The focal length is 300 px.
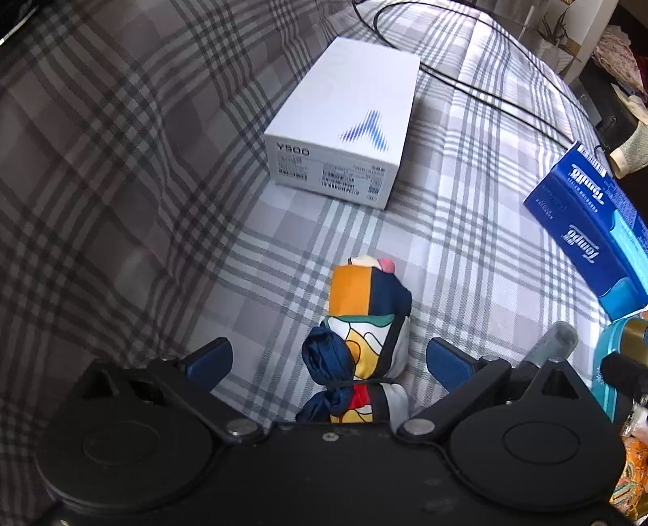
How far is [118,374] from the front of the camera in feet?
0.238

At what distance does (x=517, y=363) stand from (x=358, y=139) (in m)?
0.194

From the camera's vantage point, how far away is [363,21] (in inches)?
13.42

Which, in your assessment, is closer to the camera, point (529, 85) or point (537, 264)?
point (537, 264)

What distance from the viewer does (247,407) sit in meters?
0.167

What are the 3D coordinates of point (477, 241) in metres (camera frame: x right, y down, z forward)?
(0.116, -0.020, 0.222)

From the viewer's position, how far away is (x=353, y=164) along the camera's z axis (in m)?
0.191

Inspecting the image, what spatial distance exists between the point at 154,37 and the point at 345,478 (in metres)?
0.213

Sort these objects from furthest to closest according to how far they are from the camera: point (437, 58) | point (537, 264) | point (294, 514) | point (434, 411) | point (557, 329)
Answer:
point (437, 58)
point (537, 264)
point (557, 329)
point (434, 411)
point (294, 514)

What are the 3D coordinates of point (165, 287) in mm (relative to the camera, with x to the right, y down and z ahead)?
(-100, 12, 163)

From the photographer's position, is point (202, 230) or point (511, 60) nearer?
point (202, 230)

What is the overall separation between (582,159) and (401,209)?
7.74 inches

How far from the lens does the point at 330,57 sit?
0.763ft

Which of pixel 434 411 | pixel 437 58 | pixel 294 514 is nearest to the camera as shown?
pixel 294 514

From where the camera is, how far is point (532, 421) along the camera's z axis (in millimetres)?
53

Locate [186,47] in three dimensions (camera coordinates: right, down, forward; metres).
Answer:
(-0.091, -0.137, 0.136)

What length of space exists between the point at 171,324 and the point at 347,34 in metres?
0.400

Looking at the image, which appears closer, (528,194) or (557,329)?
(557,329)

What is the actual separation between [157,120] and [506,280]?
262mm

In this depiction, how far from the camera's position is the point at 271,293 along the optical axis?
0.198 metres

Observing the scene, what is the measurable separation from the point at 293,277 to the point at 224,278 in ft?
0.155

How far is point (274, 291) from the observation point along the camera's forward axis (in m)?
0.198

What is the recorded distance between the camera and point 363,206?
0.230 meters
